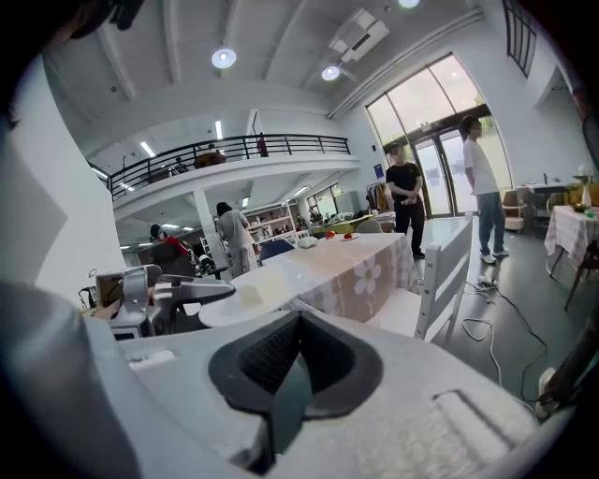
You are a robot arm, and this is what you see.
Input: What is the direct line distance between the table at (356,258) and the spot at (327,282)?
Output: roughly 0.19 meters
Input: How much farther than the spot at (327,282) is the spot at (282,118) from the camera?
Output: roughly 3.26 meters
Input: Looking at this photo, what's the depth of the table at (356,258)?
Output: roughly 0.57 meters
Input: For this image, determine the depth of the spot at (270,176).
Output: roughly 3.59 meters
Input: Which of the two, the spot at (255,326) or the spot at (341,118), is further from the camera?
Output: the spot at (341,118)
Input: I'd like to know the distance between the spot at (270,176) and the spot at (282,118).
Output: roughly 2.20 meters
